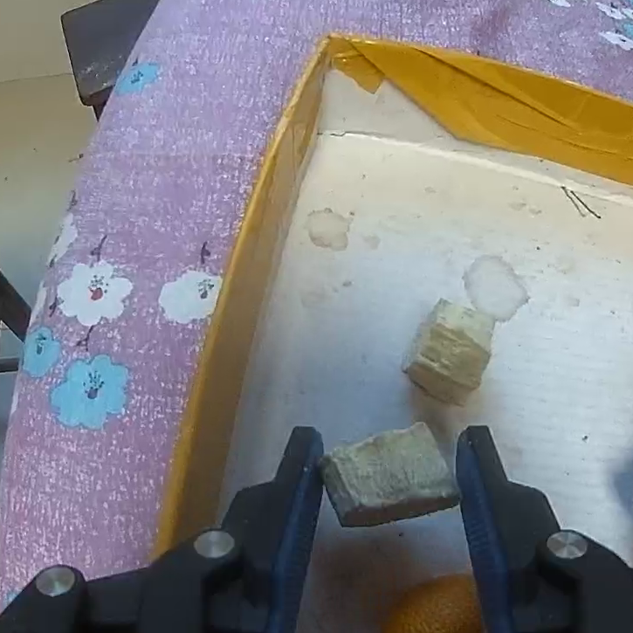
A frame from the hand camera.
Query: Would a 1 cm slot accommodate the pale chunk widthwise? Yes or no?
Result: no
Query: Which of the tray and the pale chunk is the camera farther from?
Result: the tray
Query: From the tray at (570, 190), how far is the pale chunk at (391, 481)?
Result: about 14.4 cm
